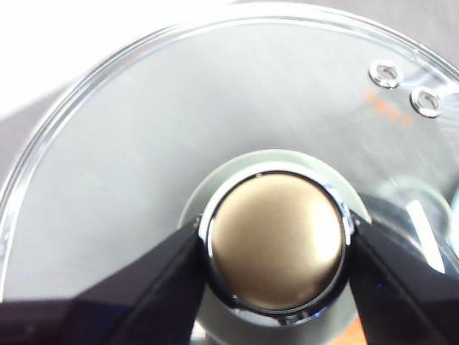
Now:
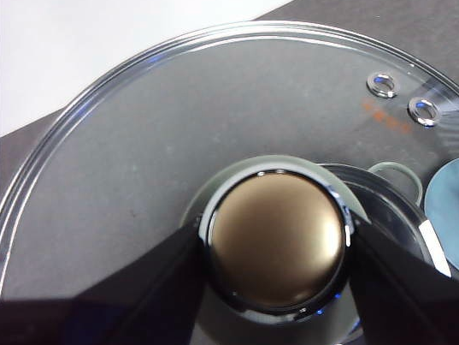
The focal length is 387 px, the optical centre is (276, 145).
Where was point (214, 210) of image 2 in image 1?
moved
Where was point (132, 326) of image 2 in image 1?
on the gripper
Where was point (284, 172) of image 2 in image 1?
moved
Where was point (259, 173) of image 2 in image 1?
moved
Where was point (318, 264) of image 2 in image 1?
moved
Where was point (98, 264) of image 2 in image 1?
hidden
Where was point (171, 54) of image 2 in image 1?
moved
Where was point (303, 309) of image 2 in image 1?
moved
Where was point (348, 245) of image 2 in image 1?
moved
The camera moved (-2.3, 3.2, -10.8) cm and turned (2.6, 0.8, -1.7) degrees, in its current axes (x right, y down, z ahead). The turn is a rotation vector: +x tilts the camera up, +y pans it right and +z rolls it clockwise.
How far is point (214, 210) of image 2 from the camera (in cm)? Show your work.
Match in image 1: it moved, so can't triangulate
Estimated depth: about 10.8 cm
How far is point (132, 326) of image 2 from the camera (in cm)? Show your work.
Match in image 1: it moves with the camera, so can't triangulate
Estimated depth: about 7.4 cm
